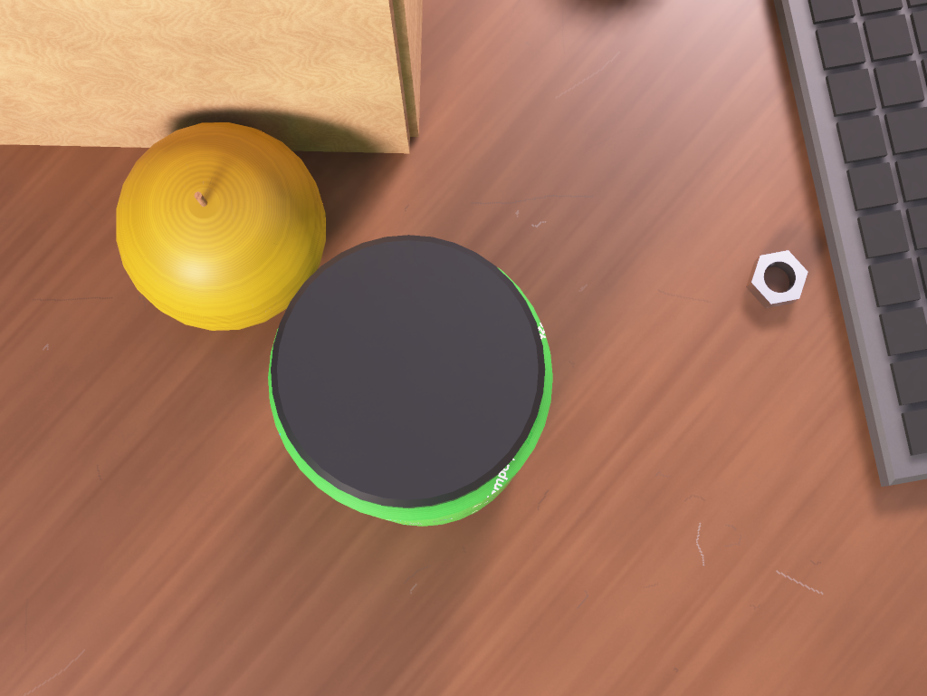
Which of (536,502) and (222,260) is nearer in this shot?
(222,260)

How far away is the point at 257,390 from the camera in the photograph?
0.516 metres

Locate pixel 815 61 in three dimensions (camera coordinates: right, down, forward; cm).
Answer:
(13.7, -11.2, 52.1)

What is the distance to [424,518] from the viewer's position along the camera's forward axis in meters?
0.380

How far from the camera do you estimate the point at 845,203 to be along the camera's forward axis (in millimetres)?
513

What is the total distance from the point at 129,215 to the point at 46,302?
78 millimetres

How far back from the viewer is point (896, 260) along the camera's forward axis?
50.6 cm

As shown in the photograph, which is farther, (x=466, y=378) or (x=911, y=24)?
(x=911, y=24)

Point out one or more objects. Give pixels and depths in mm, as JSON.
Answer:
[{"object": "nut", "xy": [787, 265], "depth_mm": 516}]

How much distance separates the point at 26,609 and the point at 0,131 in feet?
0.598

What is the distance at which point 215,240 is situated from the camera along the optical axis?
455mm

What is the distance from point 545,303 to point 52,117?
0.650ft

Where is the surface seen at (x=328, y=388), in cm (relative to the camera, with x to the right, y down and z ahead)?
(-3.7, 1.1, 36.6)

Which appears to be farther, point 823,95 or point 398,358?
point 823,95

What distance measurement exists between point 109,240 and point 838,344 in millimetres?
288

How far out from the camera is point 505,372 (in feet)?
1.202

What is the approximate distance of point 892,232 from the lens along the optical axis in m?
0.508

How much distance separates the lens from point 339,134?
50.7 cm
